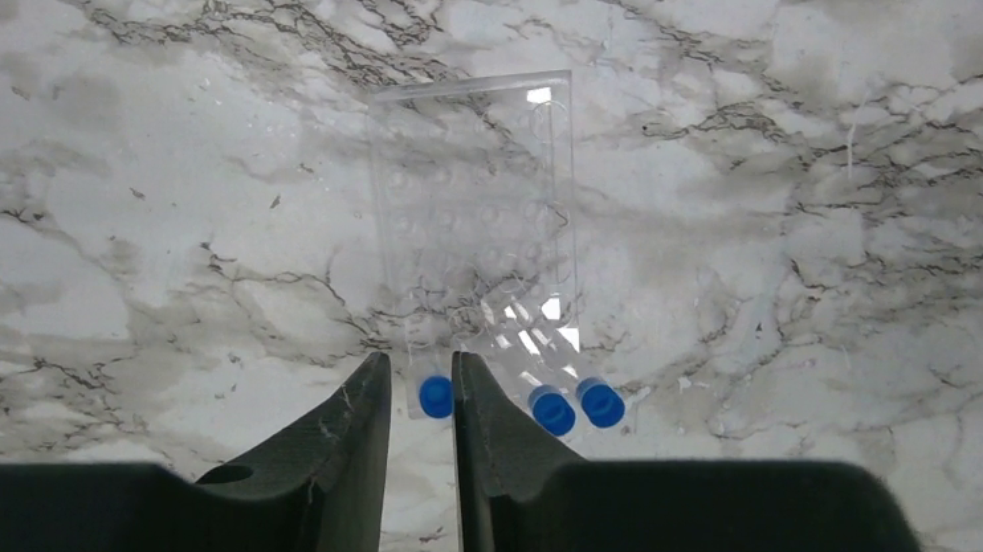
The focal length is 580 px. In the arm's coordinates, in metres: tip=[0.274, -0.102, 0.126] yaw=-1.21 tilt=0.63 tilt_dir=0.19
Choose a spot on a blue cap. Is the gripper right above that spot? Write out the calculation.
Blue cap: pixel (433, 395)
Spot straight below the gripper: (402, 271)
Gap right in the picture: about 0.006 m
Gap up in the picture: about -0.024 m
Picture right, in the arm's axes = (cos(yaw), sin(yaw)) = (cos(-1.21), sin(-1.21)) = (0.353, -0.936)
Picture up, in the arm's axes = (-sin(yaw), cos(yaw)) = (0.936, 0.353)
Move = gap right * picture right + gap up * picture up = 0.006 * (0.353, -0.936) + (-0.024) * (0.936, 0.353) = (-0.020, -0.014) m
Goal = tip + move = (0.274, -0.102) + (-0.020, -0.014) = (0.254, -0.116) m
Length of the move = sqrt((-0.020)^2 + (-0.014)^2) = 0.024 m
Lined up (within 0.02 m)? 0.024 >= 0.02, so no
